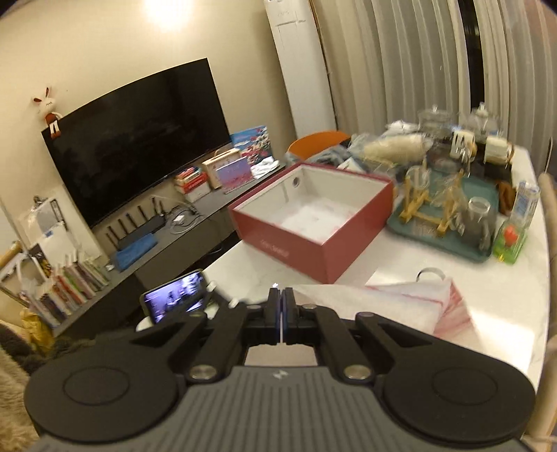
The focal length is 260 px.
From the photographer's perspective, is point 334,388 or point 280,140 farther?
point 280,140

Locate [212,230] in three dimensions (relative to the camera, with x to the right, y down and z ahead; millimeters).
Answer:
(-402, -58, 1514)

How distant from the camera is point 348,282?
46.3 cm

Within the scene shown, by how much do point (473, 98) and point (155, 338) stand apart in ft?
8.698

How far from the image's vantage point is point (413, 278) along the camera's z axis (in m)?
0.429

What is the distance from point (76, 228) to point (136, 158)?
538 mm

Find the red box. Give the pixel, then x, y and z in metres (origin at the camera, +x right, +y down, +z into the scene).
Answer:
(313, 216), at (0.081, -0.058, 0.624)

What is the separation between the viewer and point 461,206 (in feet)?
1.359

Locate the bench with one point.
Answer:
(505, 313)

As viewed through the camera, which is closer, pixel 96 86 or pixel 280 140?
pixel 96 86

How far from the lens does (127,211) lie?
1.405 metres

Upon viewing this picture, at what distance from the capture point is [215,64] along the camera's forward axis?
145.6cm

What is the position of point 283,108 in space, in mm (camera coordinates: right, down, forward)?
(26, -1096, 1975)

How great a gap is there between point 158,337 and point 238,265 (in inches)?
19.61

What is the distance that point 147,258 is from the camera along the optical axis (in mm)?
1282

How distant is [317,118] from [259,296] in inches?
74.62

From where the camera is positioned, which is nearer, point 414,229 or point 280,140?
point 414,229

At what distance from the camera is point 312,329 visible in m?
0.093

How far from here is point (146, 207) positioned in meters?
1.483
